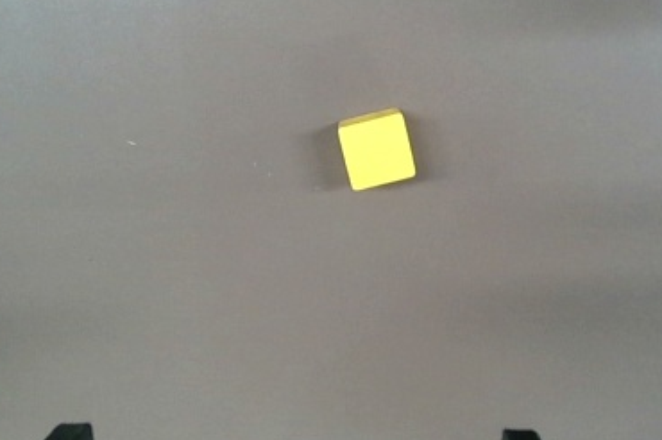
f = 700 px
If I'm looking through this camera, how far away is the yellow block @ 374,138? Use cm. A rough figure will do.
51 centimetres
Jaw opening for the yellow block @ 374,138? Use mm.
49 millimetres
